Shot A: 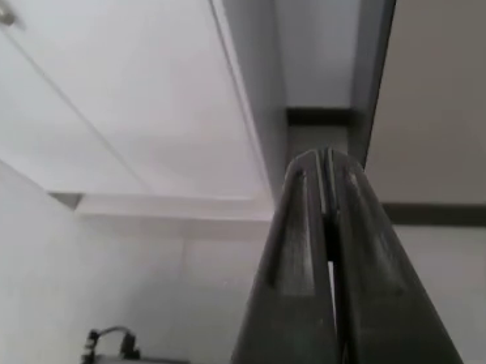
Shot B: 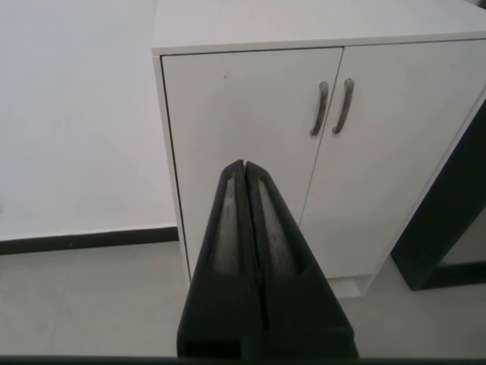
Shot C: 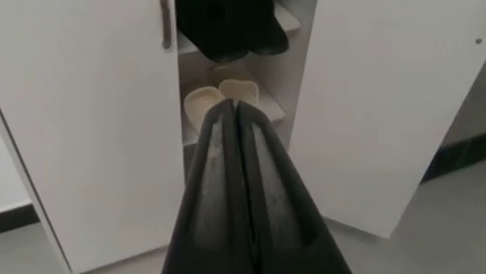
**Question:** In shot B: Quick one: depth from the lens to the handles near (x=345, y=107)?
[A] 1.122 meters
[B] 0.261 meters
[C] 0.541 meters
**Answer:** C

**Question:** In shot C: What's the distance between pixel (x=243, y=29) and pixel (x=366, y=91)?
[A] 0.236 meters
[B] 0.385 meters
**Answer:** A

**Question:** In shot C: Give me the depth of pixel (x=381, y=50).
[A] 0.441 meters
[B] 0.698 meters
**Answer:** B

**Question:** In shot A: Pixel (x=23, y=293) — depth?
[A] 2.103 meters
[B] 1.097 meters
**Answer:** B

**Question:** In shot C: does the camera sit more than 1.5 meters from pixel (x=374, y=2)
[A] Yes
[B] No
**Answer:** B

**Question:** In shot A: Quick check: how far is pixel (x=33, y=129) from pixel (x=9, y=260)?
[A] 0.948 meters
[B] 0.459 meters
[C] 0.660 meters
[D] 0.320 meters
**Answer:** B

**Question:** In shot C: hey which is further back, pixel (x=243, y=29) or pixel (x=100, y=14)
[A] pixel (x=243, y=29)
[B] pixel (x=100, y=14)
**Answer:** A

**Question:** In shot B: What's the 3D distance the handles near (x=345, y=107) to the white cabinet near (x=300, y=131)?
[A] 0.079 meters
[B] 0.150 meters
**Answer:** A

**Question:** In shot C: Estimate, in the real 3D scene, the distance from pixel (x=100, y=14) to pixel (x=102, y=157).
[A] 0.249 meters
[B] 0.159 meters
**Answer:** A

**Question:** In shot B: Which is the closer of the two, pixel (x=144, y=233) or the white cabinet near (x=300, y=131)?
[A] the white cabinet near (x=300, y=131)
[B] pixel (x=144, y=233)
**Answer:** A

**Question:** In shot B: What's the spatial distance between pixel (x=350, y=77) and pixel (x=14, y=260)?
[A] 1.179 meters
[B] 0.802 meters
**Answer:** A

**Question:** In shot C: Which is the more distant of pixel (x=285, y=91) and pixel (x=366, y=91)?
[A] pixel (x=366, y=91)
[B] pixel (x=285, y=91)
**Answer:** B

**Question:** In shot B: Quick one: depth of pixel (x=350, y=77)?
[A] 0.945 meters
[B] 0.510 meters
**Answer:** B

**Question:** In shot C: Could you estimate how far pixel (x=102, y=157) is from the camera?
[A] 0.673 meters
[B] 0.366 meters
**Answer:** A

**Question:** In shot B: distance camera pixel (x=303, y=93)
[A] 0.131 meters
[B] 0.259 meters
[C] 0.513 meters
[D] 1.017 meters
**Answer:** C

